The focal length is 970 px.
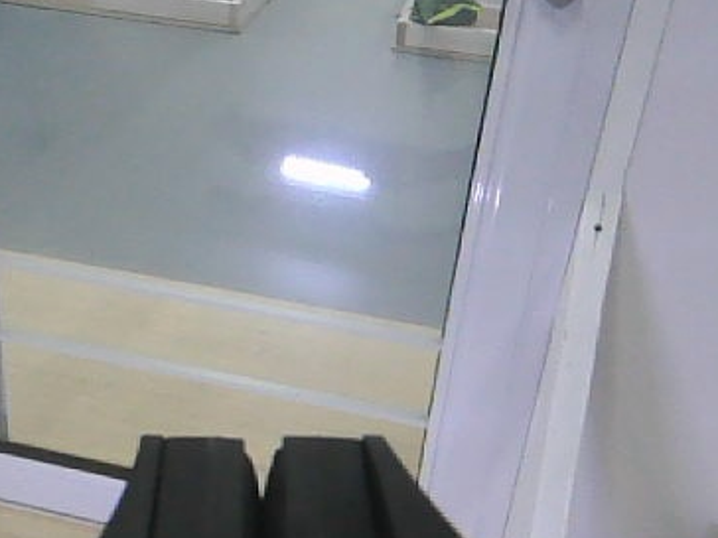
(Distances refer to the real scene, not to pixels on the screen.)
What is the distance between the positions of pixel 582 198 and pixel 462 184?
4.55 inches

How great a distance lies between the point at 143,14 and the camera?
37.52 inches

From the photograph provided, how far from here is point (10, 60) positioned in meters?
1.00

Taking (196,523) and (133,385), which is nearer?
(196,523)

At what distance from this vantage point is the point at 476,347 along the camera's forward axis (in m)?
1.05

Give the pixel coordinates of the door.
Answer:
[227, 142]

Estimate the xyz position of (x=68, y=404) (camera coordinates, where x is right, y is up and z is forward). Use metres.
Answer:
(-0.373, -0.175, 1.226)

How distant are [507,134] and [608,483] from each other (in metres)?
0.42

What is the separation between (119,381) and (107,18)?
455mm

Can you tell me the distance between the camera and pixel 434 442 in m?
1.12

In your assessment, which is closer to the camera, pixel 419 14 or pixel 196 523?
pixel 196 523

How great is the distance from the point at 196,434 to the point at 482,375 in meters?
0.38

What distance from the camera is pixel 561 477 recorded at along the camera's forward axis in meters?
0.93

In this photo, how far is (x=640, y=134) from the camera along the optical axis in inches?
36.39

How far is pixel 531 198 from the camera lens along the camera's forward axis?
95.9cm

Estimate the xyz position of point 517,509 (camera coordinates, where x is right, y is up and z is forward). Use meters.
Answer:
(0.176, -0.272, 1.138)

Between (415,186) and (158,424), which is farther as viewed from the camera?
(158,424)

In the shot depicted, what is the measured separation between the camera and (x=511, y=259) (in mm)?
994
